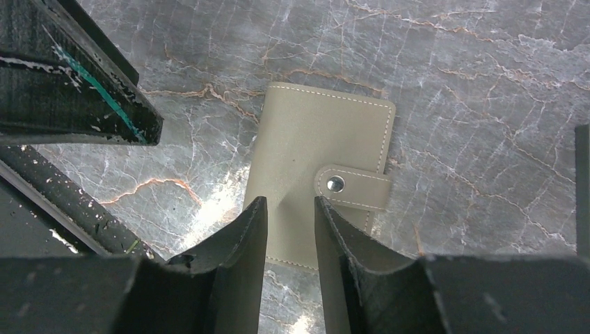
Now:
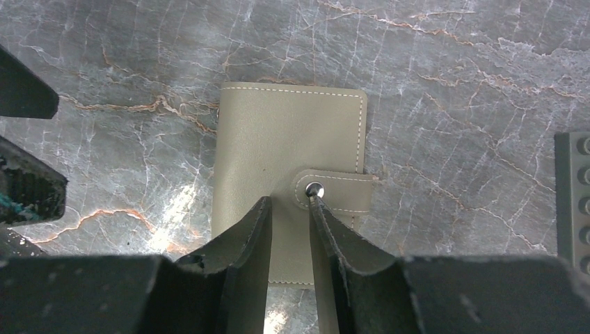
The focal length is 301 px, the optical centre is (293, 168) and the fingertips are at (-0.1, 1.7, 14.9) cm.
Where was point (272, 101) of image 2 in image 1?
[309, 102]
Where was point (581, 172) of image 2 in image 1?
out of view
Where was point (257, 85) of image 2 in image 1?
[298, 87]
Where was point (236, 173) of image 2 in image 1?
[270, 161]
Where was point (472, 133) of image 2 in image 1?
[489, 123]
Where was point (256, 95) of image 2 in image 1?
[296, 95]
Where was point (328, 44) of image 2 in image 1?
[355, 41]
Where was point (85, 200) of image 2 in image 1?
[142, 170]
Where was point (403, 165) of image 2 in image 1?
[421, 151]
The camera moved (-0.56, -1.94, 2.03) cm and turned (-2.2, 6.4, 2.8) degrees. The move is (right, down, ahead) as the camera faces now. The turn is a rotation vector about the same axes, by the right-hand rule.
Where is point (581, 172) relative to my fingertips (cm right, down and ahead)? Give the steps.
Same point in image 1: out of view, so can't triangulate
Estimated depth: about 15.7 cm
Right of the camera: about 15.2 cm
Down from the camera: about 0.2 cm
Offset = (right, down, depth) - fingertips = (15.2, 0.2, 15.7) - (-0.1, 1.7, 14.9) = (15.3, -1.5, 0.8) cm
Is that point where the fingertips would close? no
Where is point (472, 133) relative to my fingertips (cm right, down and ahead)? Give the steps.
Same point in image 1: (489, 123)
Lens distortion: small
Corrected for the turn = (489, 123) rotated by (2.2, -6.4, -2.8) degrees = (443, 106)
Parallax in x = 443 - 472 = -29 px
Pixels from centre = 443 - 293 = 150 px
Depth = (focal length * move right - pixels from centre * move ahead) / parallax = (301 * (-0.56) - 150 * 2.03) / (-29) = (-168.56 - 304.5) / (-29) = -473.06 / (-29) = 16.3 cm
Right of the camera = (x - centre x) * depth / focal length = (472 - 293) * 16.3 / 301 = 9.7 cm
Down from the camera = (y - centre y) * depth / focal length = (133 - 168) * 16.3 / 301 = -1.9 cm
Offset = (right, down, depth) - fingertips = (9.7, -1.9, 16.3) - (-0.1, 1.7, 14.9) = (9.8, -3.6, 1.4) cm
Is that point where the fingertips would close? no
